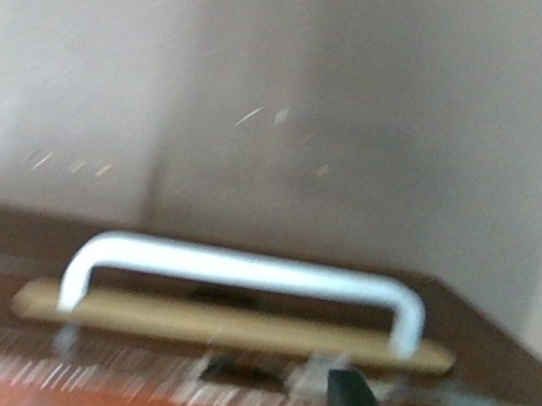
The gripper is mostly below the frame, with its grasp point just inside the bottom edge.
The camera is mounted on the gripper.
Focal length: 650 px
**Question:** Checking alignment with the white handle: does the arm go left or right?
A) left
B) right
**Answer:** A

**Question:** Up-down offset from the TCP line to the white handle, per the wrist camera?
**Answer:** up 9 mm

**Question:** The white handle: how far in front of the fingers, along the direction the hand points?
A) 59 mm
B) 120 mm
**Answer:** B

